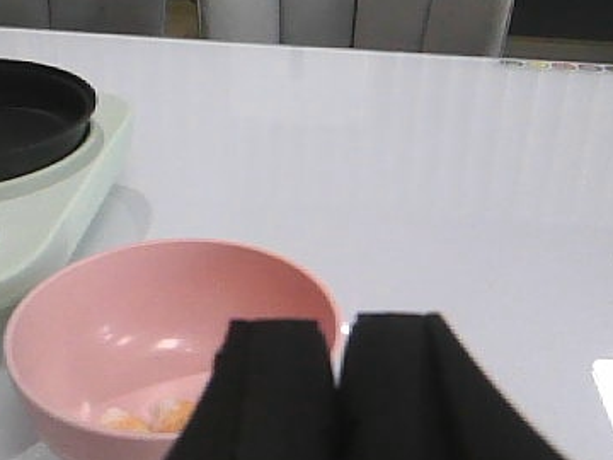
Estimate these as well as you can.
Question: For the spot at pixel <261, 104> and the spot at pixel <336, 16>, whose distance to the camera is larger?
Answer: The spot at pixel <336, 16>.

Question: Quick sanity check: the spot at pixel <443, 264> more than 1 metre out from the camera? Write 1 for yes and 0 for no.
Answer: 0

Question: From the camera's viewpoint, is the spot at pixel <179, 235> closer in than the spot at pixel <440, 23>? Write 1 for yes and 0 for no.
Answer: 1

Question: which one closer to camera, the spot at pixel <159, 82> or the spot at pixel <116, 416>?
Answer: The spot at pixel <116, 416>.

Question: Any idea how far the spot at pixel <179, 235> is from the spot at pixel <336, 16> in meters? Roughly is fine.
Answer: 0.88 metres.

